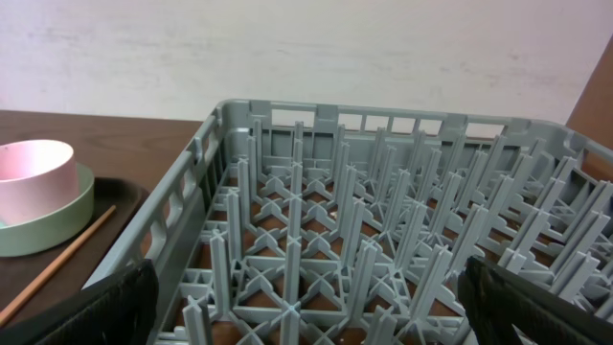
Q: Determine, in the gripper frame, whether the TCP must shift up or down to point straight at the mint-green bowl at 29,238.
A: Move the gripper down.
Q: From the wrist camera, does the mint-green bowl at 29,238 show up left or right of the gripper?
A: Left, that's it.
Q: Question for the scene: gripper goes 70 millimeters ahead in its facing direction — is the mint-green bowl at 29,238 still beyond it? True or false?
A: True
